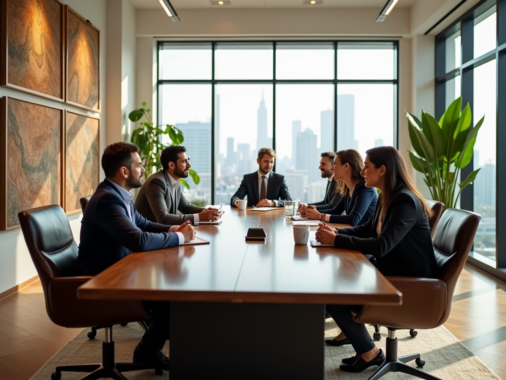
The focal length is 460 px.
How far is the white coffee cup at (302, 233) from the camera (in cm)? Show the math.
Edges: (301, 224), (301, 244)
Physical size ≈ 10.9 cm
Size in the image = 244 − 224 = 20 px
Depth = focal length × physical size / size in the image = 460 × 10.9 / 20 = 250.7 cm
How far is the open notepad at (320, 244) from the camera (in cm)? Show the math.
Edges: (310, 244), (333, 244)
Physical size ≈ 12.5 cm
Size in the image = 333 − 310 = 23 px
Depth = focal length × physical size / size in the image = 460 × 12.5 / 23 = 250.0 cm
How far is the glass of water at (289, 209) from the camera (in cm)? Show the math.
Edges: (289, 200), (289, 217)
Physical size ≈ 13.4 cm
Size in the image = 217 − 200 = 17 px
Depth = focal length × physical size / size in the image = 460 × 13.4 / 17 = 362.6 cm
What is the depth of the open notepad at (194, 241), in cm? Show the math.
Edges: (180, 244), (210, 242)
Physical size ≈ 16.4 cm
Size in the image = √((210 − 180)² + (244 − 242)²) = 30 px
Depth = focal length × physical size / size in the image = 460 × 16.4 / 30 = 251.5 cm
